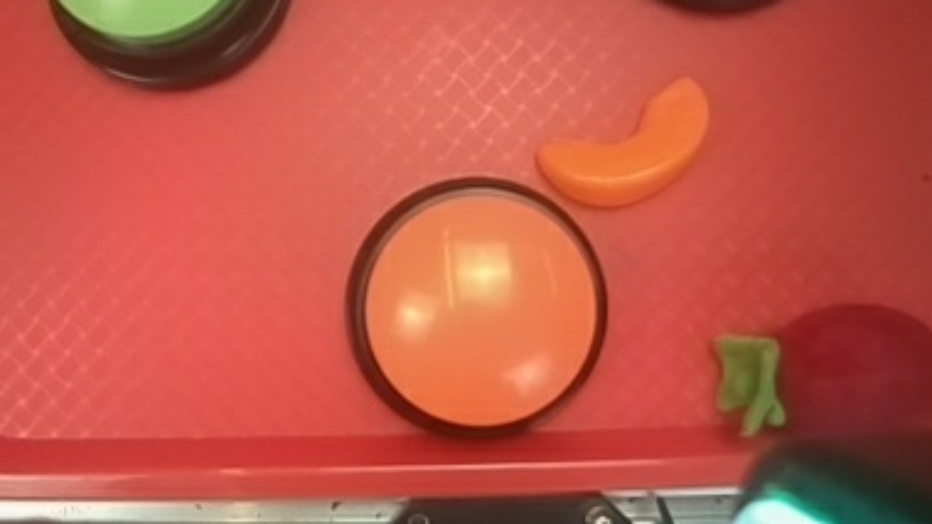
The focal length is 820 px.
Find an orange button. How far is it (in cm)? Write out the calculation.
Location: (475, 303)
Endpoints: (350, 308), (606, 308)
Span in the image = 606 - 350 = 256 px
True span ≈ 7.9 cm
Depth = focal length × true span / span in the image = 820 × 7.9 / 256 = 25.3 cm
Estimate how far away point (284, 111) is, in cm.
28.4
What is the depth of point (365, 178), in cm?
28.2
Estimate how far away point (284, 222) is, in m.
0.282
